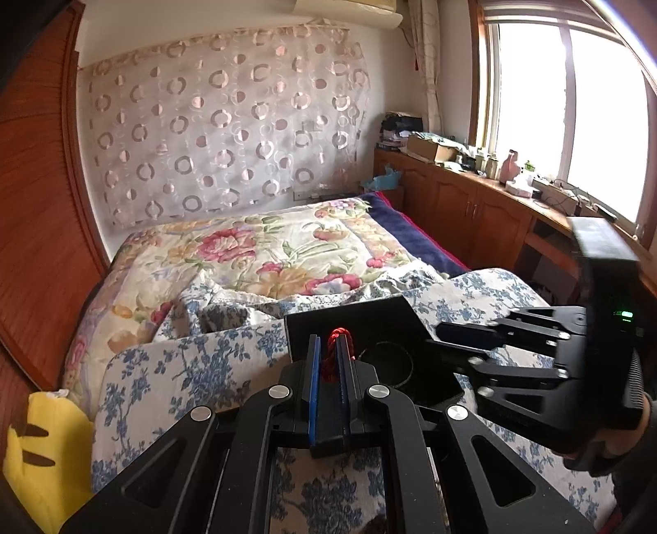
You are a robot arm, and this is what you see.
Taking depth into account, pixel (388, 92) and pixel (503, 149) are 3.6 feet apart.
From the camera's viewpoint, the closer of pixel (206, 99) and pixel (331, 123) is pixel (206, 99).
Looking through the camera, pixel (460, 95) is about 4.5 feet away.
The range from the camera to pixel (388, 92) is 5.6 feet.
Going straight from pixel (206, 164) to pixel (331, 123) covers 3.3 feet.
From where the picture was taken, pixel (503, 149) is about 4.5 feet away.
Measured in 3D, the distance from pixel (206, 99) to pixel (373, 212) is 4.7 feet.
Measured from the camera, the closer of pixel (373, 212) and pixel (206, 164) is pixel (373, 212).
